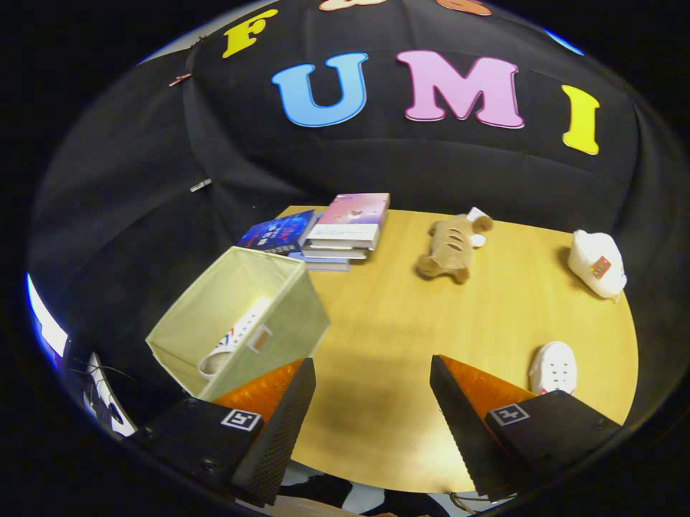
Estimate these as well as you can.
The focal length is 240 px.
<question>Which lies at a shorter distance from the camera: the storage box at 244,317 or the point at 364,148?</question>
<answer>storage box at 244,317</answer>
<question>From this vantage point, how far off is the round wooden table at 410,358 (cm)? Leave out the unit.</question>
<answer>34</answer>
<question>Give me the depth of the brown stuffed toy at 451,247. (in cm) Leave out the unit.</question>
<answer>47</answer>
